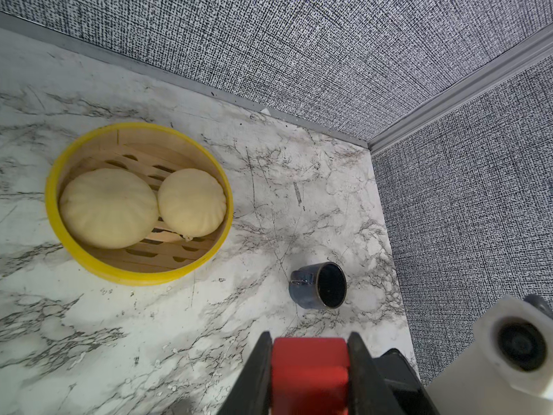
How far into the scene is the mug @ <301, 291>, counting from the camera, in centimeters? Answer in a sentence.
The distance between the lens and the mug @ <301, 291> is 34.5cm.
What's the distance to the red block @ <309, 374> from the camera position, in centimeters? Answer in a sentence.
Looking through the camera, the red block @ <309, 374> is about 7.6cm away.
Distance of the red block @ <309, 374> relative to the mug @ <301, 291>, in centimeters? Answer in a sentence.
The distance separating the mug @ <301, 291> and the red block @ <309, 374> is roughly 27.8cm.
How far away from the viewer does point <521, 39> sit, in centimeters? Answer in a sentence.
In this image, the depth of point <521, 39> is roughly 39.5cm.
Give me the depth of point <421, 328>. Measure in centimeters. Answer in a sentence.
The range from the camera to point <421, 328> is 56.6cm.
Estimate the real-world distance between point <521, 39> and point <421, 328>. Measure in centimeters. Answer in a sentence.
Point <521, 39> and point <421, 328> sit about 64.0cm from each other.
